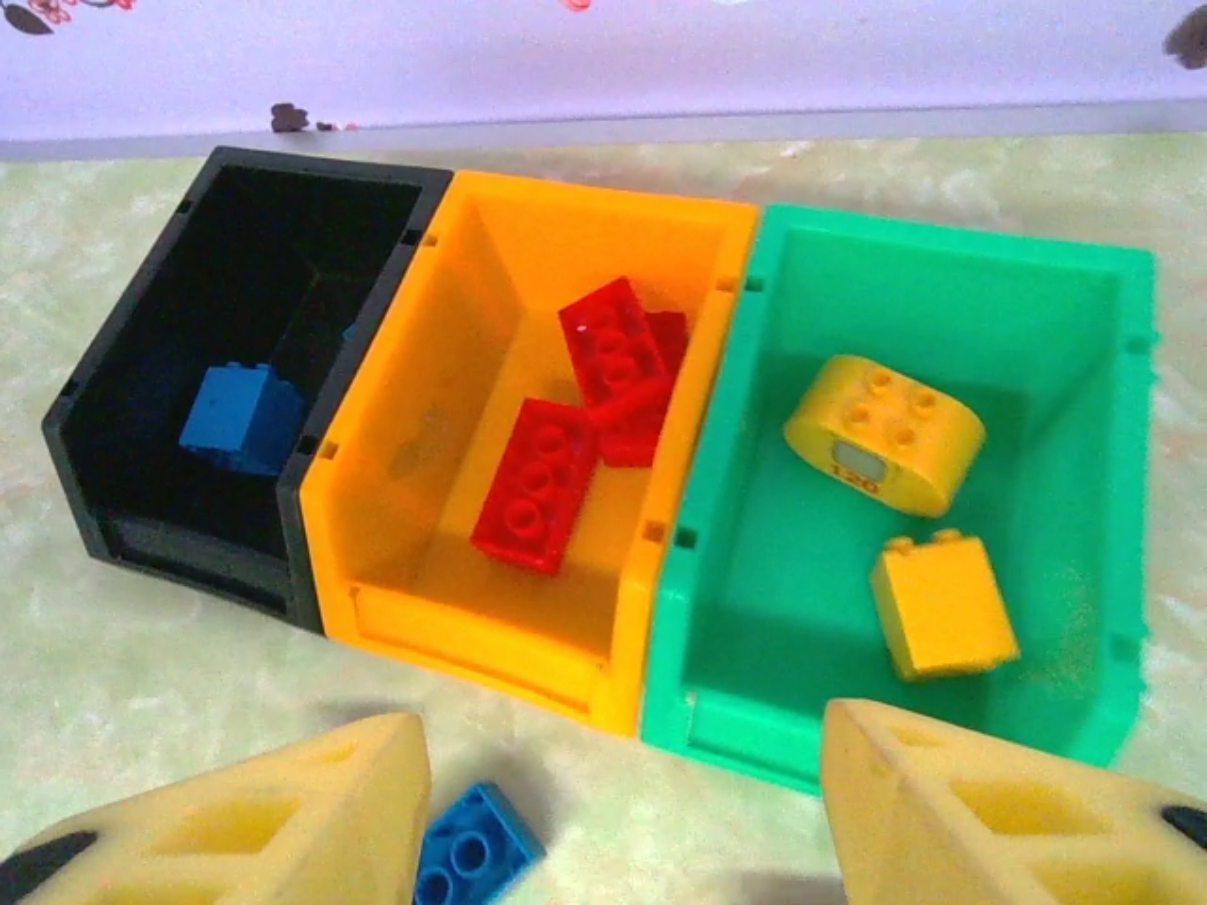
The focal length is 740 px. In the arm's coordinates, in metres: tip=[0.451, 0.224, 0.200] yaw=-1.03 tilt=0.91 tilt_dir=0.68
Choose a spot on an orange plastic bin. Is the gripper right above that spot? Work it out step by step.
Orange plastic bin: at (474, 651)
Going straight down, the gripper lands at: (721, 788)
Error right in the image: about -0.077 m
Error up in the image: about 0.043 m
Image right, in the arm's axes = (cos(yaw), sin(yaw)) = (cos(-1.03), sin(-1.03)) = (0.515, -0.857)
Image up, in the arm's axes = (-sin(yaw), cos(yaw)) = (0.857, 0.515)
Move = error right * image right + error up * image up = -0.077 * (0.515, -0.857) + 0.043 * (0.857, 0.515) = (-0.003, 0.088) m
Target = tip + move = (0.451, 0.224) + (-0.003, 0.088) = (0.448, 0.312) m
Distance to move = sqrt((-0.003)^2 + 0.088^2) = 0.088 m
Lined up (within 0.02 m)? 0.088 >= 0.02, so no
